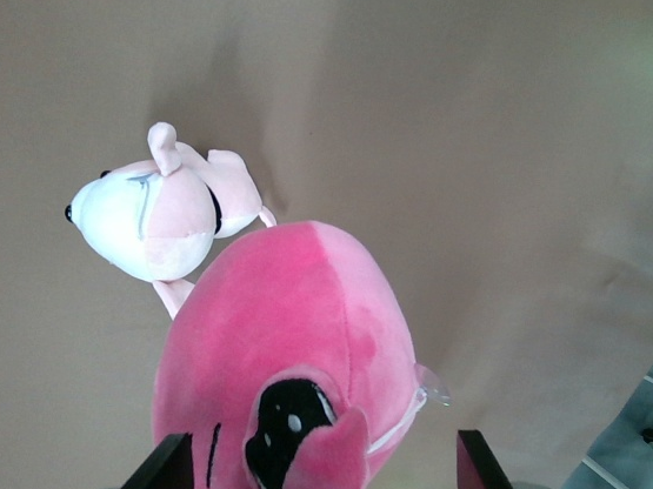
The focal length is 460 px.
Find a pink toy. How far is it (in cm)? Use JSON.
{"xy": [290, 374], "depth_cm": 14.7}
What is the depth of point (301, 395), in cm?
14.2
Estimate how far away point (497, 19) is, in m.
0.488
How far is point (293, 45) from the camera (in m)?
0.469
